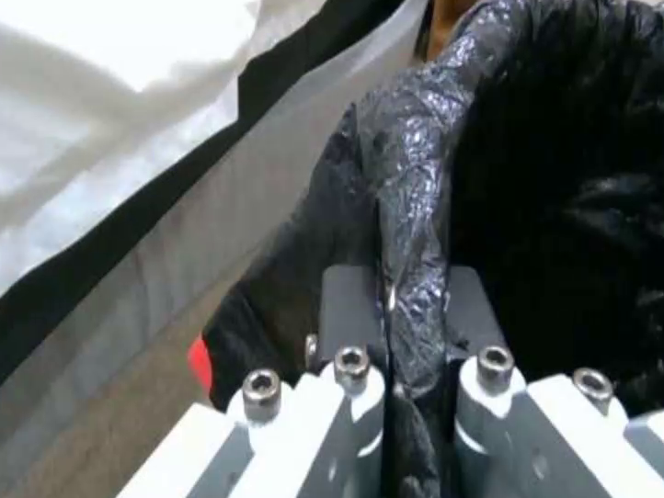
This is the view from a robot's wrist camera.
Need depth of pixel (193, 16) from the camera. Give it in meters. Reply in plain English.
The camera is separated from pixel (193, 16) by 0.361 m.
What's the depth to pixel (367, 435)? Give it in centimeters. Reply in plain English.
Pixel (367, 435) appears at a camera distance of 8.8 cm.
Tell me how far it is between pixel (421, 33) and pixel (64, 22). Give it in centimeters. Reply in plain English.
Taking depth into account, pixel (421, 33) and pixel (64, 22) are 119.1 cm apart.
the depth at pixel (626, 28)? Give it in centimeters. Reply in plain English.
Pixel (626, 28) is at a depth of 16.0 cm.
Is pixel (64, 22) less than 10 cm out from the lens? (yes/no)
No.
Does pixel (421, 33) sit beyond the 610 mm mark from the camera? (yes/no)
Yes.
